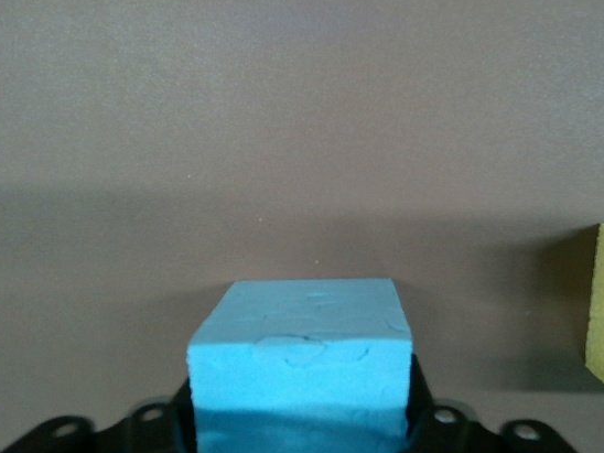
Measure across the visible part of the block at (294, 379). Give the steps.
Physical size ~ 6.0 cm
Edges: (191, 379), (409, 379)
Apparent size = 409 - 191 = 218 px
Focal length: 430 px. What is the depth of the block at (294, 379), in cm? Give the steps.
Depth = focal length * physical size / apparent size = 430 * 6.0 / 218 = 11.8 cm
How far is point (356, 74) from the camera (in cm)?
15.4
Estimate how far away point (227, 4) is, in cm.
15.0
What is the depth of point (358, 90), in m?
0.155
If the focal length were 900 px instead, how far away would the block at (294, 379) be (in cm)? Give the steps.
Depth = focal length * physical size / apparent size = 900 * 6.0 / 218 = 24.8 cm
